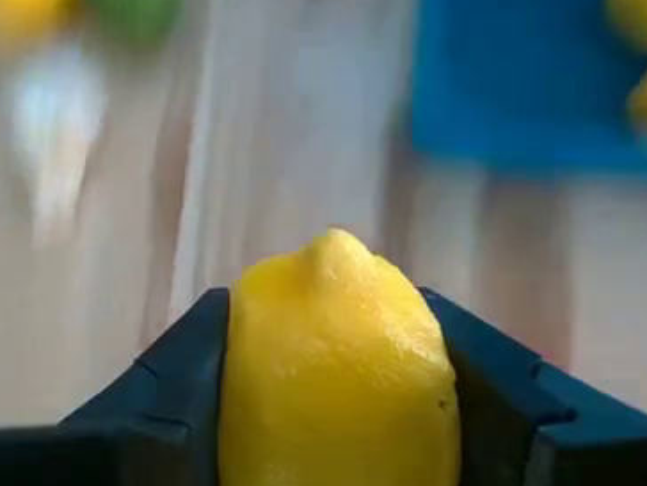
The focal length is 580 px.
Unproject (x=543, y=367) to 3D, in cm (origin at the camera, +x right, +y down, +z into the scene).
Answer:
(2.8, 1.6, 7.8)

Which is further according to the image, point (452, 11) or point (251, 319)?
point (452, 11)

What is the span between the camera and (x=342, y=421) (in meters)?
0.08

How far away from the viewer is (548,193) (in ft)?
0.87

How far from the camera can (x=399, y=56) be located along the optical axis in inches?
10.78

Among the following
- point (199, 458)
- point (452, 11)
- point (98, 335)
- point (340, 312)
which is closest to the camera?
point (199, 458)

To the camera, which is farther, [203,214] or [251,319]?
[203,214]

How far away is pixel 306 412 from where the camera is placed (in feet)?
0.25

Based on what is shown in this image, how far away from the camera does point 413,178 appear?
26.5 cm

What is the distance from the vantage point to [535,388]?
71 mm

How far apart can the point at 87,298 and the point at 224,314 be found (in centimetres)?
18.3

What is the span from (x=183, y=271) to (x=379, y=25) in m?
0.15

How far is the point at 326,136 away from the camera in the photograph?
26.6 centimetres

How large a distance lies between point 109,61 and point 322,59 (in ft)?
0.34

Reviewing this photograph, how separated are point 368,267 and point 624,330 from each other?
21.0 centimetres

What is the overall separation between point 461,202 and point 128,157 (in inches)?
6.03

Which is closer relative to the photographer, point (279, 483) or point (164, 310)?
point (279, 483)

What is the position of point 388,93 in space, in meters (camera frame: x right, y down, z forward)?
(0.030, -0.070, 0.271)

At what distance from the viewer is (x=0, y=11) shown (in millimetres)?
239

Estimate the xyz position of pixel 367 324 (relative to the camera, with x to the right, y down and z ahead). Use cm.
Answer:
(0.6, 1.1, 8.3)

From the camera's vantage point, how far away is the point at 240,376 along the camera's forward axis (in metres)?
0.08

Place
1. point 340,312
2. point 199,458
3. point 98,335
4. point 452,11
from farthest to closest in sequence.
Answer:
point 452,11 → point 98,335 → point 340,312 → point 199,458

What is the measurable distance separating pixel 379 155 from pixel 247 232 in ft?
0.23
